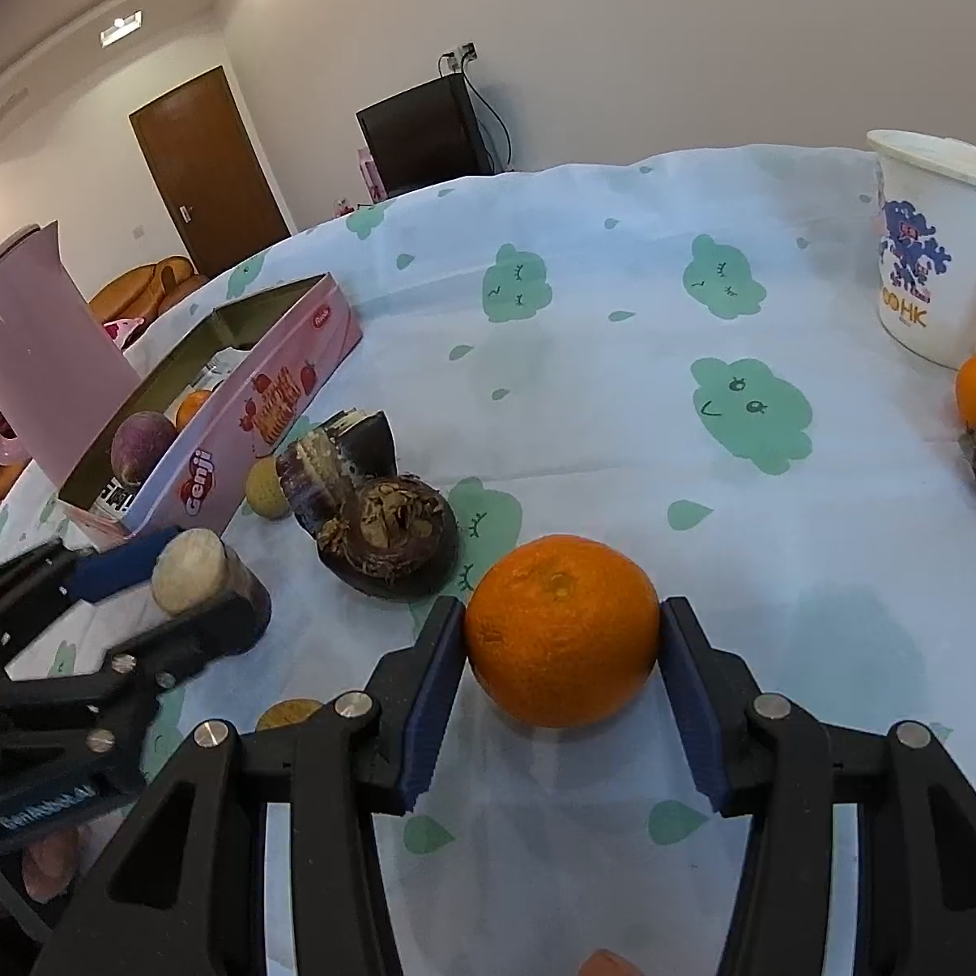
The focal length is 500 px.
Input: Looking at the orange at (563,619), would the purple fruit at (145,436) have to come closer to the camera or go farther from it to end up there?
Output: closer
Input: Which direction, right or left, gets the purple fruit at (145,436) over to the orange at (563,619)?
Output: right
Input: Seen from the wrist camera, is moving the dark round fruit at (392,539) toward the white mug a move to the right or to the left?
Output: right
